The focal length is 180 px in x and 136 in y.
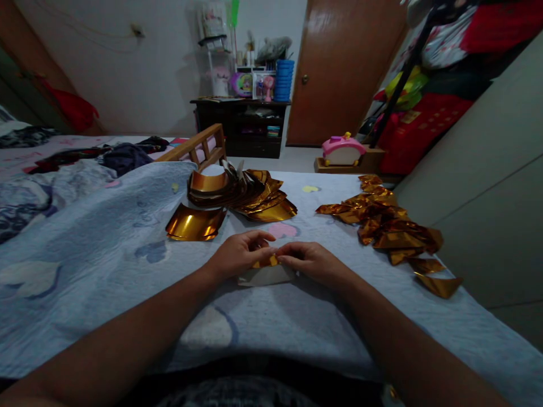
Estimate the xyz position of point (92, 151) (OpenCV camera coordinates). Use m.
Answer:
(-0.904, -0.353, 0.801)

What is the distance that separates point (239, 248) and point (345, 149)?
1109 mm

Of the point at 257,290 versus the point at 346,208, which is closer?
the point at 257,290

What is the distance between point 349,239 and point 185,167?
0.633 meters

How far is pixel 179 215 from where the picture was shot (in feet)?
1.327

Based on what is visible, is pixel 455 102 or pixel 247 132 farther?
pixel 247 132

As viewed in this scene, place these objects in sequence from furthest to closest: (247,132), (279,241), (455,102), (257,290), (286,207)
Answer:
(247,132) > (455,102) > (286,207) > (279,241) > (257,290)

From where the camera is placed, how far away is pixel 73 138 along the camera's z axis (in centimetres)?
111.6

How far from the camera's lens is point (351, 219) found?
448 millimetres

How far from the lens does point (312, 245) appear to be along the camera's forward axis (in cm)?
30.6

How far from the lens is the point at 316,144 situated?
7.744 ft

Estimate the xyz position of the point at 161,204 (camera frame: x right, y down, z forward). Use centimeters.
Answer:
(-36.3, 0.2, 55.0)

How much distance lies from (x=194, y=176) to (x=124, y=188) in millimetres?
171

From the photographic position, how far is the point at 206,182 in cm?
45.7

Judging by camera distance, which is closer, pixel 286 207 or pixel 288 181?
pixel 286 207

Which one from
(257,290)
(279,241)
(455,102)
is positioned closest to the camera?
(257,290)

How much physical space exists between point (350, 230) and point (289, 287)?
232 mm

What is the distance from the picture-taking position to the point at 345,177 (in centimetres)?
65.6

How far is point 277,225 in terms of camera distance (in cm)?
43.7

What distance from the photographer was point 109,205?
1.201 feet

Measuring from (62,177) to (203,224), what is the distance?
1.461ft

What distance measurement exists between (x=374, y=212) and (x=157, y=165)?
628mm

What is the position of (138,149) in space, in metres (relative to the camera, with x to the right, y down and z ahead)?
(-0.456, -0.250, 0.561)
